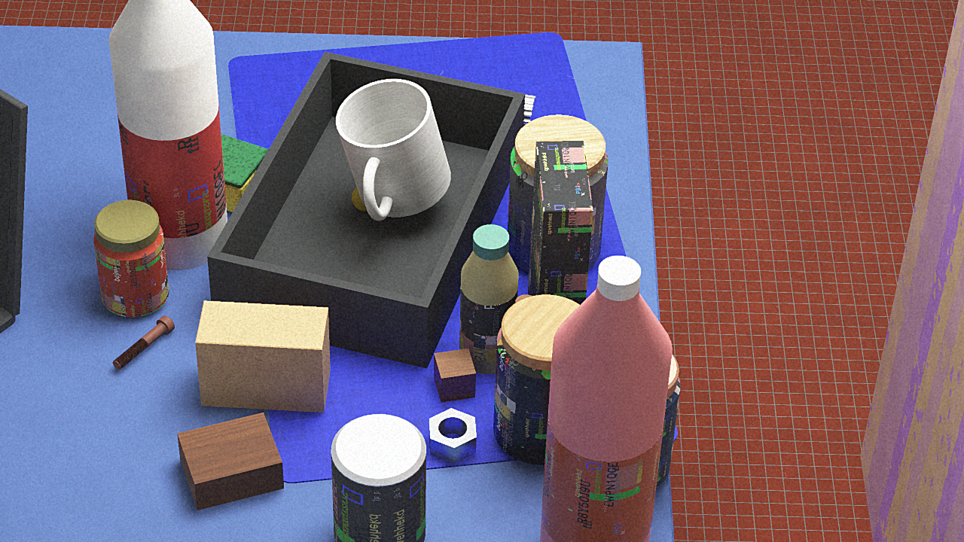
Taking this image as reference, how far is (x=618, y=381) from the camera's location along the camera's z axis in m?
1.59

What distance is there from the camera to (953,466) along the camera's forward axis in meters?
2.21

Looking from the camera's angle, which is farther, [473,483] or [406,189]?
[406,189]

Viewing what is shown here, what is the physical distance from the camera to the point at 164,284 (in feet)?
6.41

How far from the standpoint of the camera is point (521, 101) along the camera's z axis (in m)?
2.07

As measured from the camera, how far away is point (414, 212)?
6.588ft

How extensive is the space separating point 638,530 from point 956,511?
22.98 inches

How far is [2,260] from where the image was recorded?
1918 millimetres

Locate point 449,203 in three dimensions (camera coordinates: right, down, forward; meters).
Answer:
(-0.030, -0.063, 2.070)

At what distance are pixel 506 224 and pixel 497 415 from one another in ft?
0.91

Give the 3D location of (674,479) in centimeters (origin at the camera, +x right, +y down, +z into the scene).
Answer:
(23.4, 25.3, 268.3)

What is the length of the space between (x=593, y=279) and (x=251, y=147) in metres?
0.34

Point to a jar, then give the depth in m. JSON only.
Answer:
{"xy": [130, 258], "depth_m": 1.903}

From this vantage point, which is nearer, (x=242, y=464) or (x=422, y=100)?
(x=242, y=464)

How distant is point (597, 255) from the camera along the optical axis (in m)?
2.01

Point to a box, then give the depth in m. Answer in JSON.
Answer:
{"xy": [560, 221], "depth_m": 1.809}

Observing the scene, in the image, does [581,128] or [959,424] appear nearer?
[581,128]

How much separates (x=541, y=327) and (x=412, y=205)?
27.1 centimetres

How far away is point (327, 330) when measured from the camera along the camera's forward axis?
6.116 ft
